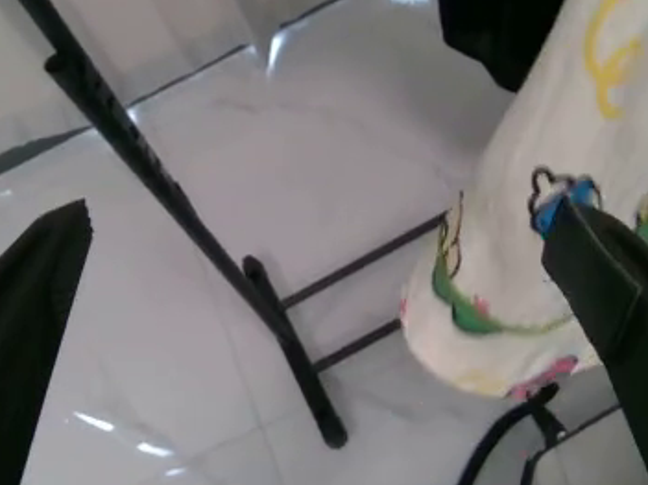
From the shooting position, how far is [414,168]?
1.29 meters

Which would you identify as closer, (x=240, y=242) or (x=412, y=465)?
(x=412, y=465)

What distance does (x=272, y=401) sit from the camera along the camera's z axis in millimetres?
1109

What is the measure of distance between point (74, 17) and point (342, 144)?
0.67 m

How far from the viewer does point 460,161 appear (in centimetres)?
127.4

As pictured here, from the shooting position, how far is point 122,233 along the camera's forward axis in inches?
53.44

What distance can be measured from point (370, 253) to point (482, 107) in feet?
1.39

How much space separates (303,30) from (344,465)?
107.8cm

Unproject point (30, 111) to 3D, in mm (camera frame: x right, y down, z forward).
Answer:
(-741, -331, 1450)

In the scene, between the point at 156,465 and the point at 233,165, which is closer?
the point at 156,465

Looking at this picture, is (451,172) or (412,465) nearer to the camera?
(412,465)

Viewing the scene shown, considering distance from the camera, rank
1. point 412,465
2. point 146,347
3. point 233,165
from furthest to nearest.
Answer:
1. point 233,165
2. point 146,347
3. point 412,465

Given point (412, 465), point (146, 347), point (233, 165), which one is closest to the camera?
point (412, 465)

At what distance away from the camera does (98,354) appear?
47.97 inches

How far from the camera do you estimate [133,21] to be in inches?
54.48

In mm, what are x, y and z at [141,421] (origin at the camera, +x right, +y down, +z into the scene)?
(-353, 347, 1135)

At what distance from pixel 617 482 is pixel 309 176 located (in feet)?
2.73

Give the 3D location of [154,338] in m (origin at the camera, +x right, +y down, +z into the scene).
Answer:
(-0.350, 0.199, 1.214)

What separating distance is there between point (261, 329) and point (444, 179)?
486 millimetres

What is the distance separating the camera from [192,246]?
1304 mm

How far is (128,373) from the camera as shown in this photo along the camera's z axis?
118.9cm

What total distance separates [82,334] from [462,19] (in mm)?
962

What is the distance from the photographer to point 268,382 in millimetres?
1126
